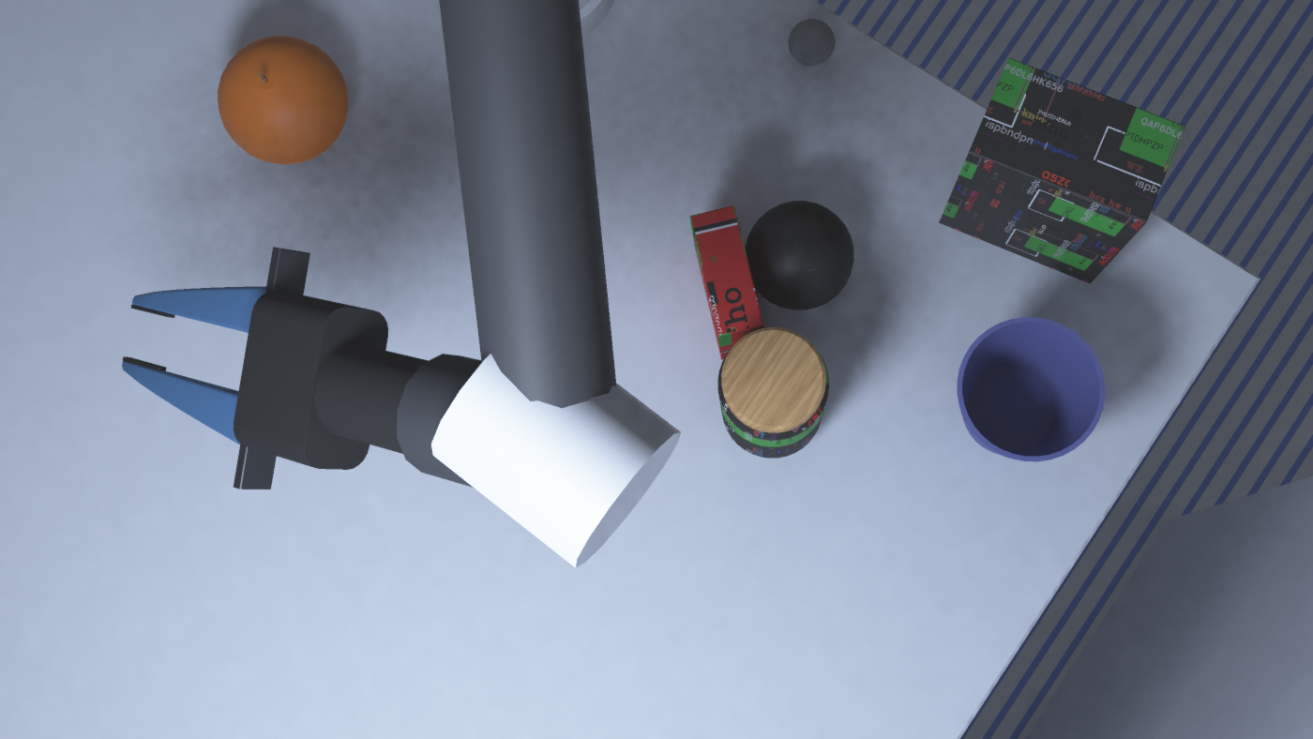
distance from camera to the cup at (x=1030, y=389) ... 1001 millimetres.
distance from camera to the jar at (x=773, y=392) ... 891 millimetres.
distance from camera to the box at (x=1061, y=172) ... 872 millimetres.
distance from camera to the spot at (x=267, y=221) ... 1054 millimetres.
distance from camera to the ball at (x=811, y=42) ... 1020 millimetres.
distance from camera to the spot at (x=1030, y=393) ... 1000 millimetres.
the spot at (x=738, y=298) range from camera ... 944 millimetres.
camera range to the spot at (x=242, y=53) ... 1004 millimetres.
